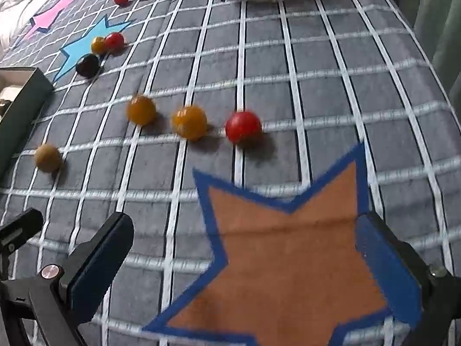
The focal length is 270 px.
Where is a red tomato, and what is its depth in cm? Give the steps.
Position in the image: (244, 127)
Opposite edges: (225, 132), (260, 121)
Apparent size = √((260 − 225)² + (132 − 121)²) = 37 px
Physical size ≈ 2.2 cm
Depth = focal length × physical size / apparent size = 270 × 2.2 / 37 = 16.1 cm
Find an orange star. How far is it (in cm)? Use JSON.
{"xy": [293, 259], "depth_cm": 12.6}
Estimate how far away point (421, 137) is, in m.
0.14
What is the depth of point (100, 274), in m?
0.08
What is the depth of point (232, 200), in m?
0.15
